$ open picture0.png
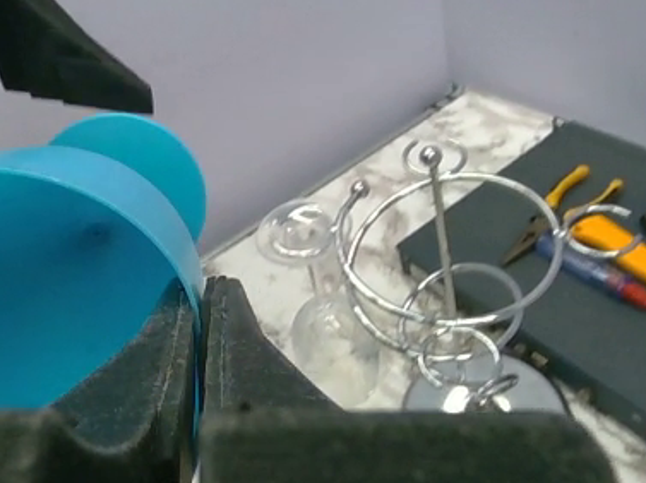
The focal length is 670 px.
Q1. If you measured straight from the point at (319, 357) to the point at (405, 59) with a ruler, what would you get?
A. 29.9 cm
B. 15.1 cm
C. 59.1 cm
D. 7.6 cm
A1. C. 59.1 cm

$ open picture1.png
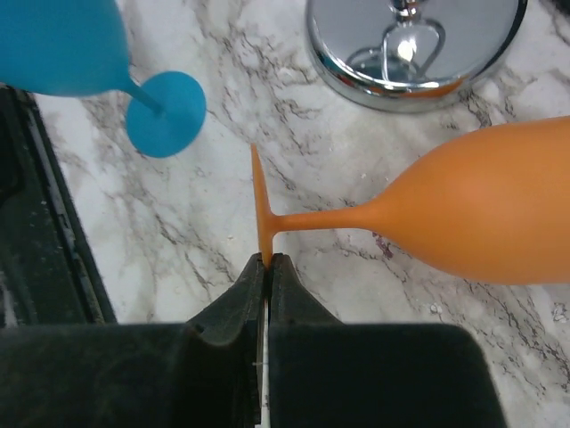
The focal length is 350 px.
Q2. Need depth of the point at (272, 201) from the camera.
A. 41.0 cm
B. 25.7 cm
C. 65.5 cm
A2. B. 25.7 cm

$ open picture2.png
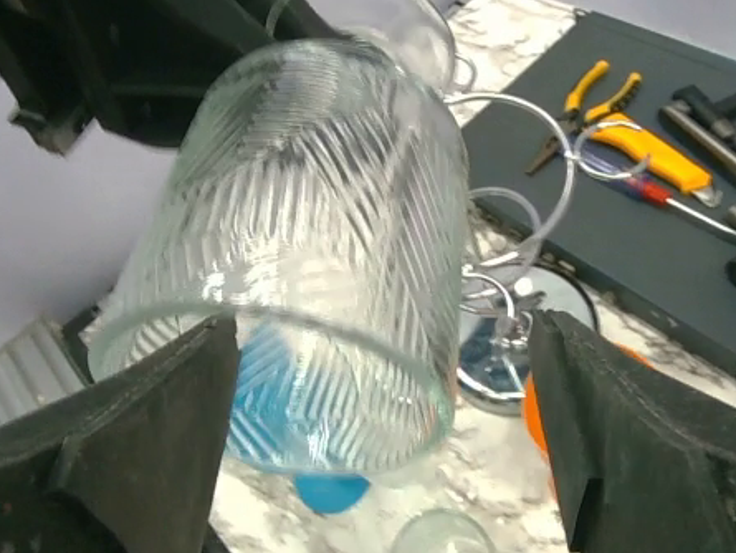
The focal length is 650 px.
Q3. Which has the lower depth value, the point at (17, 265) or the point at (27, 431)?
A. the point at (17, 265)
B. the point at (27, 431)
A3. B. the point at (27, 431)

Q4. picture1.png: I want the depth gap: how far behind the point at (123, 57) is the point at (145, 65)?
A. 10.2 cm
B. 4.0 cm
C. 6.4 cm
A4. A. 10.2 cm

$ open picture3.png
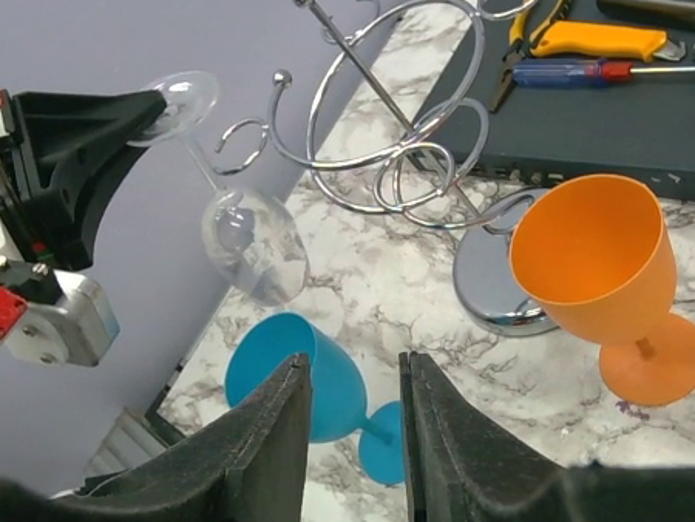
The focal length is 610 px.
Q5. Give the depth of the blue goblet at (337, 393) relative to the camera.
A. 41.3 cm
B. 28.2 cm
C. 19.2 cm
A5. A. 41.3 cm

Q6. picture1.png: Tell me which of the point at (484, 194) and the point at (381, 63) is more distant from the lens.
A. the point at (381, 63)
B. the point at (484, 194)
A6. A. the point at (381, 63)

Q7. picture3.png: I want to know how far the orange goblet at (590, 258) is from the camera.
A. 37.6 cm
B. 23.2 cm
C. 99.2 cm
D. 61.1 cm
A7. A. 37.6 cm

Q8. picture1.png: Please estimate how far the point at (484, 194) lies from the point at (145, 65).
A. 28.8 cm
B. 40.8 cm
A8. A. 28.8 cm

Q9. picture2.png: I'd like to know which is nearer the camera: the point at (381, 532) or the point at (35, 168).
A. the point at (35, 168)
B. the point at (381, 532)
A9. B. the point at (381, 532)

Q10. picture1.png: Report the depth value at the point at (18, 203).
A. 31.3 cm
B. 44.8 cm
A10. A. 31.3 cm

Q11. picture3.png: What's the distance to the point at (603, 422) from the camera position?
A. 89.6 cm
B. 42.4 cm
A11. B. 42.4 cm

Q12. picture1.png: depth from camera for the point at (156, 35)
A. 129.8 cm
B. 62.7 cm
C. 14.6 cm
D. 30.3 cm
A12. D. 30.3 cm

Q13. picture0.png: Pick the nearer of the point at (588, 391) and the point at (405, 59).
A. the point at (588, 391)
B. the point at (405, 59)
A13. A. the point at (588, 391)

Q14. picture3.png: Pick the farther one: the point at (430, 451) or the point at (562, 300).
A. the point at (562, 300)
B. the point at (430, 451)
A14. A. the point at (562, 300)

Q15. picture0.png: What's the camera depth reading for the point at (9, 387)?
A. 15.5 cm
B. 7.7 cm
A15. A. 15.5 cm

